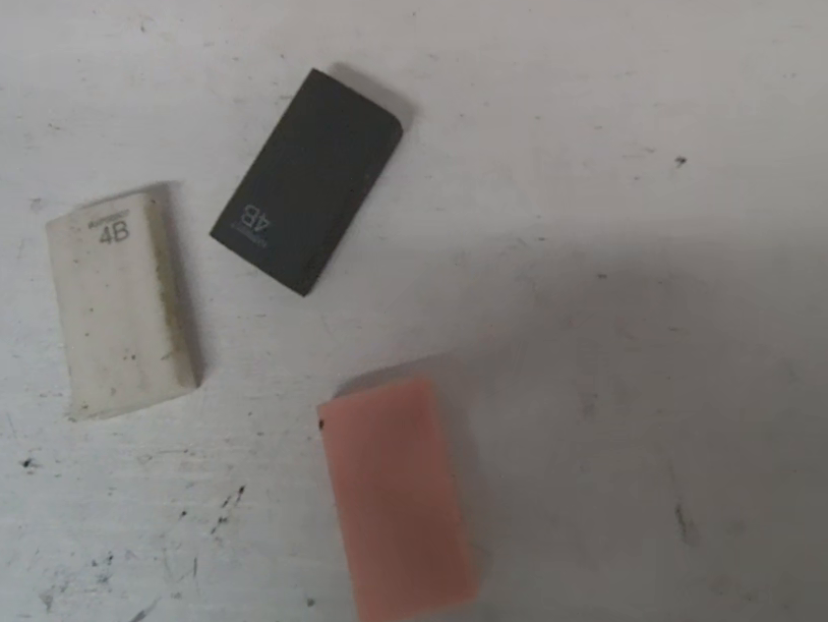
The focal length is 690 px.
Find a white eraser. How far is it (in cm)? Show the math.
Location: (124, 338)
Edges: (95, 203), (135, 409)
Span in the image = √((135 - 95)² + (409 - 203)²) = 210 px
Actual span ≈ 4.6 cm
Depth = focal length · actual span / span in the image = 690 · 4.6 / 210 = 15.1 cm
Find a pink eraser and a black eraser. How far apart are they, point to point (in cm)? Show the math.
Pink eraser: at (409, 559), depth ≈ 14.3 cm
Black eraser: at (300, 193), depth ≈ 15.8 cm
Offset in the image plane ≈ 7.7 cm
Depth offset = 15.8 - 14.3 = 1.5 cm
Total distance = √(offset in the image plane² + depth offset²) = √(7.7² + 1.5²) = 7.8 cm
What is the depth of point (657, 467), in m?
0.150
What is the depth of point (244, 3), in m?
0.177
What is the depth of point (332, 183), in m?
0.158
